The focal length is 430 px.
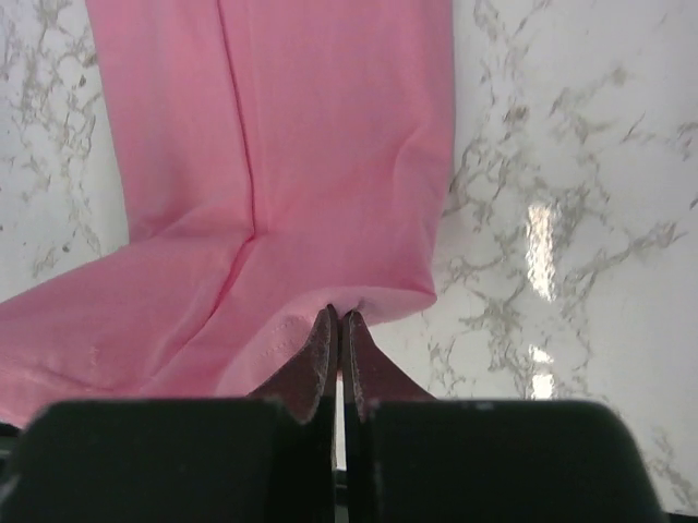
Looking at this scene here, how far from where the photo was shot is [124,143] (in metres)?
0.29

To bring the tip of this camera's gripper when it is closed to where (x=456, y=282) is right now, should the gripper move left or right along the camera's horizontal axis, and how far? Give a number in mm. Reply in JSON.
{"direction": "right", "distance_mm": 67}

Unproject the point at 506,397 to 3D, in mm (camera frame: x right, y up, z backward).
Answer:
(97, -82, -257)

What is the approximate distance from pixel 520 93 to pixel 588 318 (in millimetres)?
128

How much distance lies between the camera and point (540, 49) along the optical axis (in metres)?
0.22

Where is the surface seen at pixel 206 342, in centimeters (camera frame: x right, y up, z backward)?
(-8.6, -4.9, -26.1)

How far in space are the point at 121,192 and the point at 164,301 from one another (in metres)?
0.11

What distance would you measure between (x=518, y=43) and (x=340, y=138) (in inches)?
4.16

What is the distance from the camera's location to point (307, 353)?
0.10 meters

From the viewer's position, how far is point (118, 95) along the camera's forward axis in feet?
0.95

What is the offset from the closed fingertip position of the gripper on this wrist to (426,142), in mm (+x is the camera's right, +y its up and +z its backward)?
(45, 86, -82)

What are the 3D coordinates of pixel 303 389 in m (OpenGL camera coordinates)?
(-0.008, -0.024, -0.082)

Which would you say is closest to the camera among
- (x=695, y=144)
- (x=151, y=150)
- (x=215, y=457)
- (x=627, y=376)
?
(x=215, y=457)

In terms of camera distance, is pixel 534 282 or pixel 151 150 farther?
pixel 151 150

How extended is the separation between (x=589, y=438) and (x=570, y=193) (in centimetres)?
22.4

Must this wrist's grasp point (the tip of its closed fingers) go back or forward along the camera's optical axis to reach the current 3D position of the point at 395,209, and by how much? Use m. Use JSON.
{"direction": "forward", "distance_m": 0.083}

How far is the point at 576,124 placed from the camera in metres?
0.22

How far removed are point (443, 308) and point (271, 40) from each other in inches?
7.41

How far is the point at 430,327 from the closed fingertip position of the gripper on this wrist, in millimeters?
127

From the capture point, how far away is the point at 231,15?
252 mm

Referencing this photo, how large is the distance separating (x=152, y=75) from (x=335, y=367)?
26.2 centimetres

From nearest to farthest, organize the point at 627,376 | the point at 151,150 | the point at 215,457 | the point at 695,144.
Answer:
the point at 215,457
the point at 695,144
the point at 627,376
the point at 151,150

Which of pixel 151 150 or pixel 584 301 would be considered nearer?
pixel 584 301

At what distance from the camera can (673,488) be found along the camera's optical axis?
239 mm

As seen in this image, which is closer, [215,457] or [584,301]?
[215,457]

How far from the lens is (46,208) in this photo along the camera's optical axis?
336 millimetres

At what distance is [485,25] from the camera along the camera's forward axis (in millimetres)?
223
